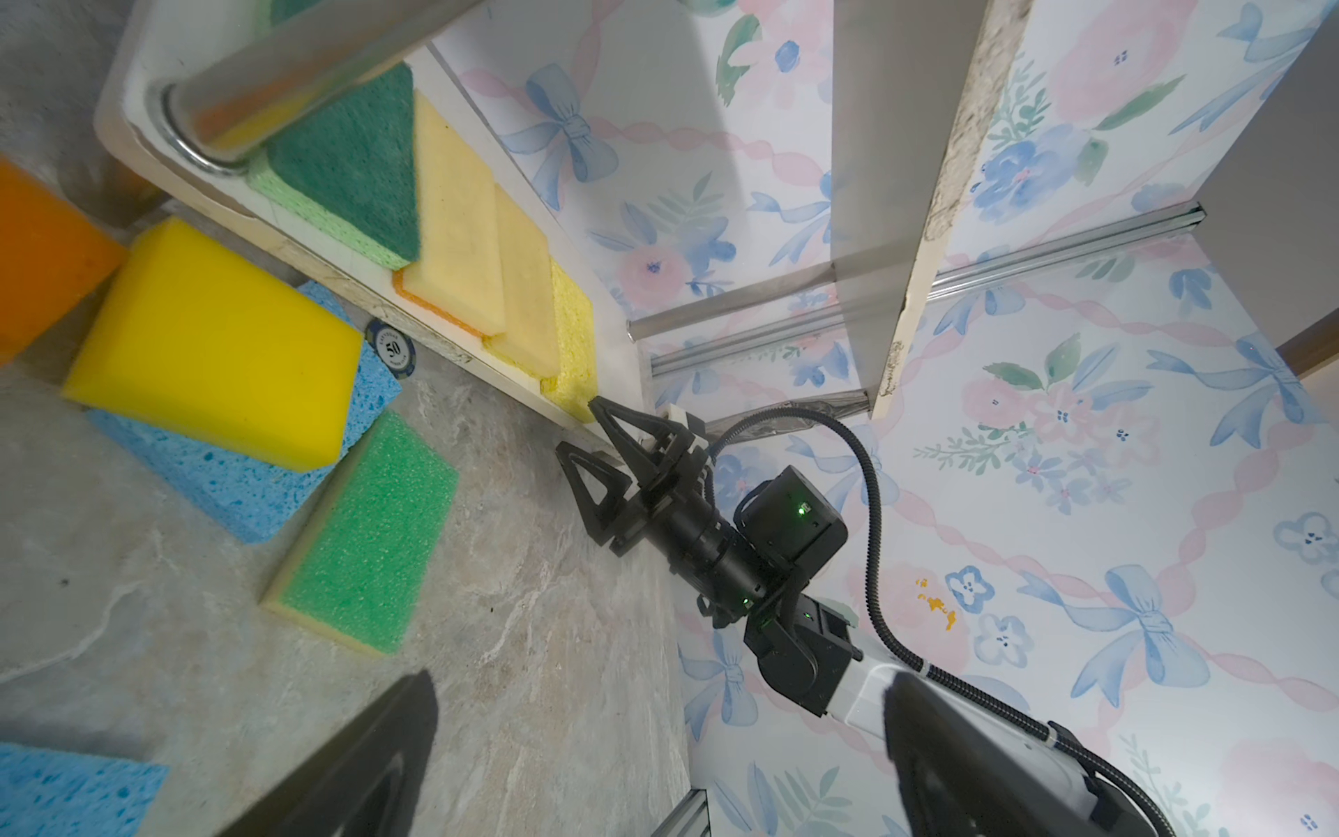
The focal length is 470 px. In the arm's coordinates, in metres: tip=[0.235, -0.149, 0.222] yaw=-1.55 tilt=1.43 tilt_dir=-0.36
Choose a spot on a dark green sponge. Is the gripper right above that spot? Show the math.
Dark green sponge: at (332, 169)
Where the gripper would land: (34, 767)
Error right in the picture ≈ -0.065 m (as if seen from straight overhead; perspective puts the point's pixel right of the landing spot)
Error up in the picture ≈ 0.192 m
Picture right, in the arm's axes = (cos(yaw), sin(yaw)) = (cos(-1.55), sin(-1.55)) = (0.021, -1.000)
Picture up, in the arm's axes = (-sin(yaw), cos(yaw)) = (1.000, 0.021)
Move = error right * picture right + error up * picture up = -0.065 * (0.021, -1.000) + 0.192 * (1.000, 0.021) = (0.191, 0.069) m
Goal = tip + move = (0.235, -0.149) + (0.191, 0.069) = (0.426, -0.080) m
Distance to move = sqrt(0.191^2 + 0.069^2) = 0.203 m
Lined up (within 0.02 m)? 0.203 >= 0.02, so no
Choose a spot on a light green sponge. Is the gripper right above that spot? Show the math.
Light green sponge: at (346, 585)
Where the gripper would land: (34, 767)
Error right in the picture ≈ 0.063 m
Error up in the picture ≈ 0.079 m
Picture right, in the arm's axes = (cos(yaw), sin(yaw)) = (cos(-1.55), sin(-1.55)) = (0.021, -1.000)
Picture up, in the arm's axes = (-sin(yaw), cos(yaw)) = (1.000, 0.021)
Move = error right * picture right + error up * picture up = 0.063 * (0.021, -1.000) + 0.079 * (1.000, 0.021) = (0.080, -0.061) m
Goal = tip + move = (0.235, -0.149) + (0.080, -0.061) = (0.315, -0.210) m
Distance to move = sqrt(0.080^2 + (-0.061)^2) = 0.101 m
Lined up (within 0.02 m)? 0.101 >= 0.02, so no
